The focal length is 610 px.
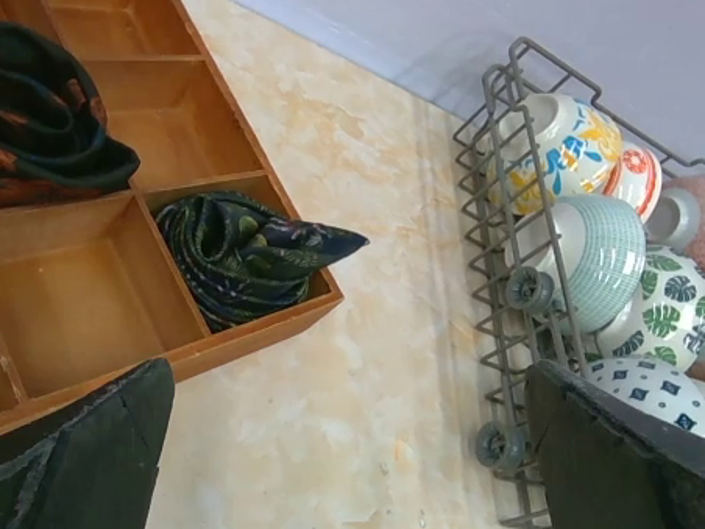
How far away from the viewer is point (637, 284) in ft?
1.404

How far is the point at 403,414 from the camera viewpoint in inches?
15.40

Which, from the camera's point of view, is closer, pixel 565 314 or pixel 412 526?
pixel 412 526

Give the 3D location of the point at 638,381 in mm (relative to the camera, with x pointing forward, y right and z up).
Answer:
(366, 174, -71)

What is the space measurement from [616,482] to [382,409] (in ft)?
0.972

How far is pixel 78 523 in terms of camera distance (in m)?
0.101

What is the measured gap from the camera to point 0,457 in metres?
0.088

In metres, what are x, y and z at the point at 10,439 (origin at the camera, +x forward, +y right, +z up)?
(0.096, -0.056, -0.028)

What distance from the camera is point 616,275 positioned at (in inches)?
16.74

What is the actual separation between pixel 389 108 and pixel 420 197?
0.314 feet

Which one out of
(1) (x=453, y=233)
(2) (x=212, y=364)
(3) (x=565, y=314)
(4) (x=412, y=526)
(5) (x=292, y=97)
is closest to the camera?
(2) (x=212, y=364)

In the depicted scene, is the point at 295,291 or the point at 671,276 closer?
the point at 295,291

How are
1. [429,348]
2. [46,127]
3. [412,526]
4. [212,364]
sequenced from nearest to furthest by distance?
[46,127], [212,364], [412,526], [429,348]

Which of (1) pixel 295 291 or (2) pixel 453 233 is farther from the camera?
(2) pixel 453 233

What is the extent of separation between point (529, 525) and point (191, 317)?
27.2 cm

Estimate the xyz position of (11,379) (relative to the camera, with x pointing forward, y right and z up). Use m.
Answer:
(0.227, -0.130, -0.044)

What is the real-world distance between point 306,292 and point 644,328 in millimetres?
255

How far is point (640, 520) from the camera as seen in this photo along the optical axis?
0.086 meters

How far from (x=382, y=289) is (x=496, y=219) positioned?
17.5cm

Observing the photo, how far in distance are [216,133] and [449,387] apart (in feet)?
0.763

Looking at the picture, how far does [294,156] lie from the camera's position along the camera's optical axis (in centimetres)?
45.3

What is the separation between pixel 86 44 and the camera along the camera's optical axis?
38.7 cm

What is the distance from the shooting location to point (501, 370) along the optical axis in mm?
464
